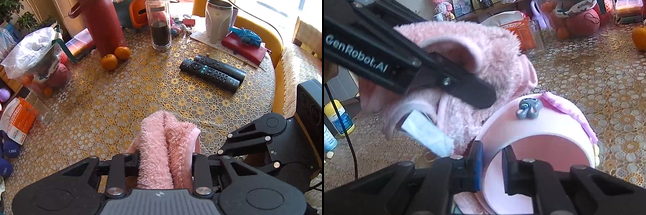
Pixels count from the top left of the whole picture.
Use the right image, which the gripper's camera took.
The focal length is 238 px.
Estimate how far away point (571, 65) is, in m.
0.45
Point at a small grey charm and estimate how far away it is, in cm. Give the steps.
Pixel: (528, 109)
Edges: (518, 108), (541, 108)
Span in the image = 541 - 518 = 23 px
Actual span ≈ 1.5 cm
Depth = focal length · actual span / span in the image = 238 · 1.5 / 23 = 15.5 cm
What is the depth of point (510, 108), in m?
0.16
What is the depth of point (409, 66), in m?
0.11
